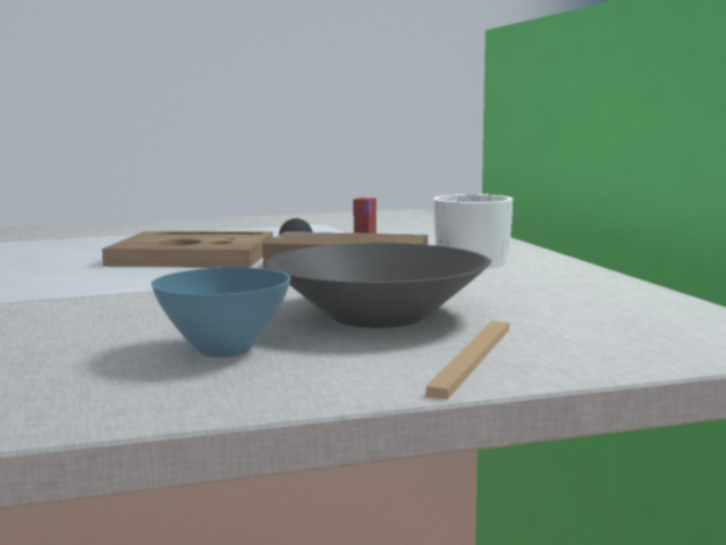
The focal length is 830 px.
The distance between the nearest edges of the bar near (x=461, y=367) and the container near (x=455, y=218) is 234 mm.
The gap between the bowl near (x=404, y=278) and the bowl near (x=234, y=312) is 8 mm.
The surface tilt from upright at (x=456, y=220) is 2 degrees.
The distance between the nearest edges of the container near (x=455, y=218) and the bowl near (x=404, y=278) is 124 mm.
